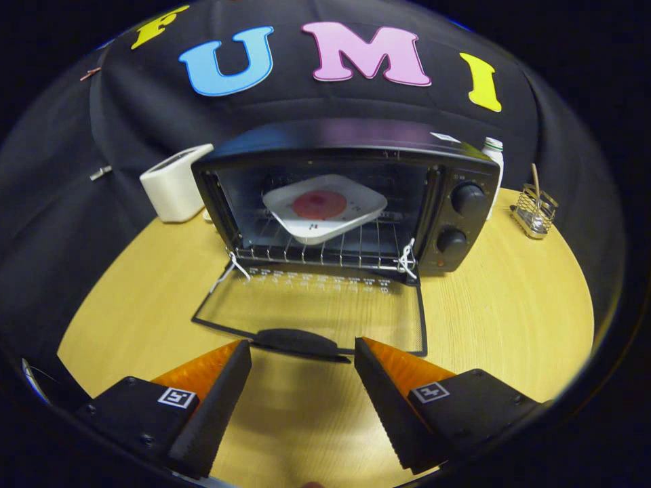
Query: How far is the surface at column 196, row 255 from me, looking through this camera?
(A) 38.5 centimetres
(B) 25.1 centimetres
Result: A
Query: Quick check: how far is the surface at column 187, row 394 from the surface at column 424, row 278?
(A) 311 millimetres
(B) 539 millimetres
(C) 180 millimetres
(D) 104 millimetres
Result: A
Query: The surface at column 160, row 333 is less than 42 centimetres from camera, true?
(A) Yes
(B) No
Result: A
